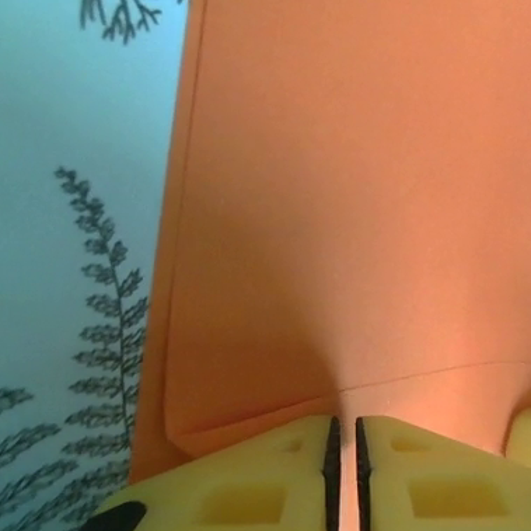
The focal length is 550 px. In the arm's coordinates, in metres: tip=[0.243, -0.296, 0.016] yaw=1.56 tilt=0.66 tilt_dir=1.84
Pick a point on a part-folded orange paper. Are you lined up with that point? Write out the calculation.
Part-folded orange paper: pixel (432, 91)
Spot straight below the gripper: (336, 428)
Gap right in the picture ≈ 0.019 m
Gap up in the picture ≈ 0.057 m
Picture right, in the arm's axes = (cos(yaw), sin(yaw)) = (cos(1.56), sin(1.56)) = (0.011, 1.000)
Picture up, in the arm's axes = (-sin(yaw), cos(yaw)) = (-1.000, 0.011)
Move = gap right * picture right + gap up * picture up = 0.019 * (0.011, 1.000) + 0.057 * (-1.000, 0.011) = (-0.057, 0.020) m
New position = tip + move = (0.243, -0.296) + (-0.057, 0.020) = (0.186, -0.276) m
Distance to move = sqrt((-0.057)^2 + 0.020^2) = 0.060 m
Lined up (within 0.02 m)? 0.060 >= 0.02, so no
